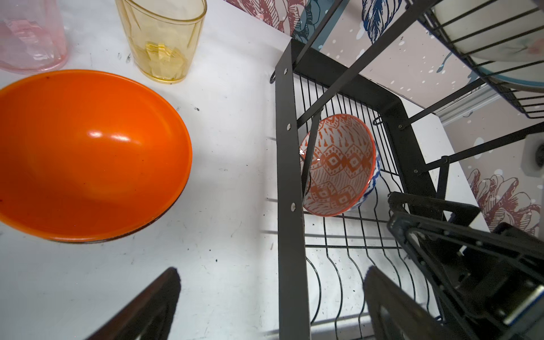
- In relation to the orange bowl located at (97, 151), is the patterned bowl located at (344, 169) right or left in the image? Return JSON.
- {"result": "right"}
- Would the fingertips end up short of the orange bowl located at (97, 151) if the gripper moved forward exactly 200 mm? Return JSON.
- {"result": false}
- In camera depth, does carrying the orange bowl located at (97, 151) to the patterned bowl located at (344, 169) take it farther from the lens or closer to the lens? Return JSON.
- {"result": "farther"}
